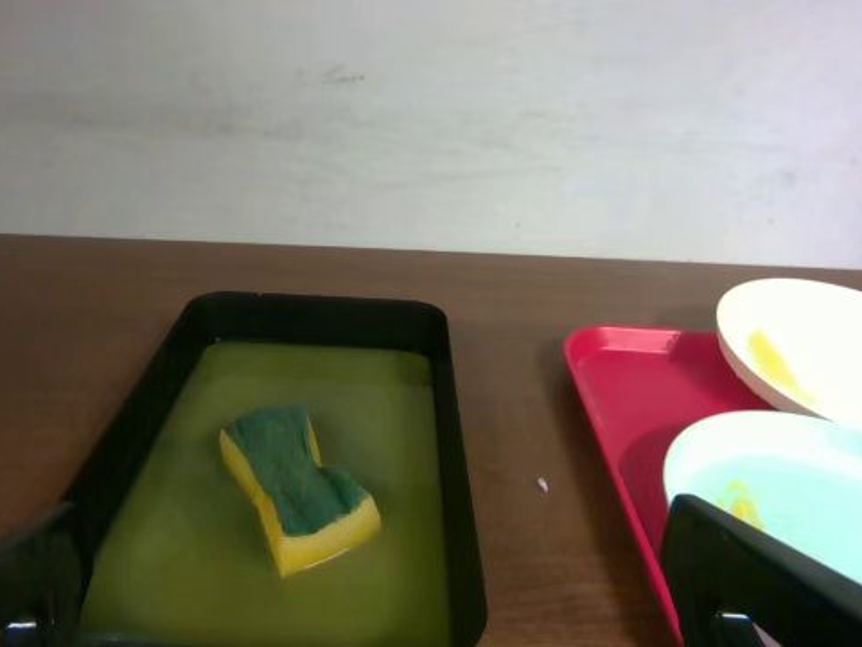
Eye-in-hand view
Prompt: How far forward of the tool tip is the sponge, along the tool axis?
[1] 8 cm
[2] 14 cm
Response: 2

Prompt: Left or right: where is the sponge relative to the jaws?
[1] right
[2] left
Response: 2

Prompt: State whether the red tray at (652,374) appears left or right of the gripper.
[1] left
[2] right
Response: 2

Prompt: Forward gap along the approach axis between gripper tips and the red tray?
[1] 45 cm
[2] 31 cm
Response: 2

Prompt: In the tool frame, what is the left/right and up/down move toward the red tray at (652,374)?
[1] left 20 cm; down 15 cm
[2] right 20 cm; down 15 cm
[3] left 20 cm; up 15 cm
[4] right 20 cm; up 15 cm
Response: 2

